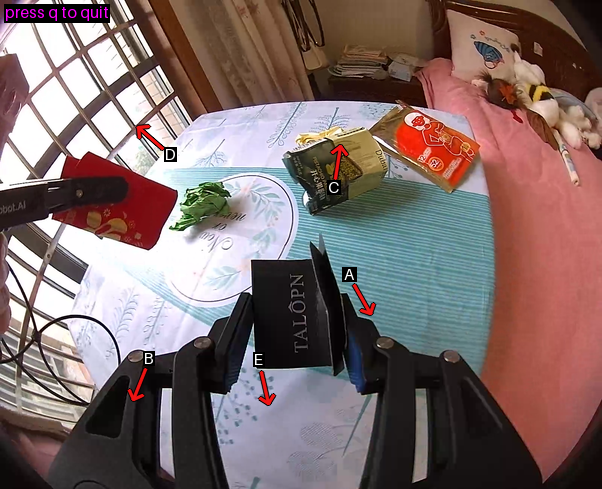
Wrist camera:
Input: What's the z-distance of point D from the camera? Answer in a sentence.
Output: I'd say 63.0 cm.
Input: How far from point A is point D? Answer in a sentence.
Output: It's about 89.3 cm.
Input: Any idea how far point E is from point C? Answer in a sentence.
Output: The distance is about 25.8 cm.
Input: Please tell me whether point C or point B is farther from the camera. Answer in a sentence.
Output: The more distant is point C.
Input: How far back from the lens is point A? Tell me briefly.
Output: 19.2 cm from the camera.
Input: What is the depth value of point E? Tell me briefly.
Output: Close to 16.8 cm.
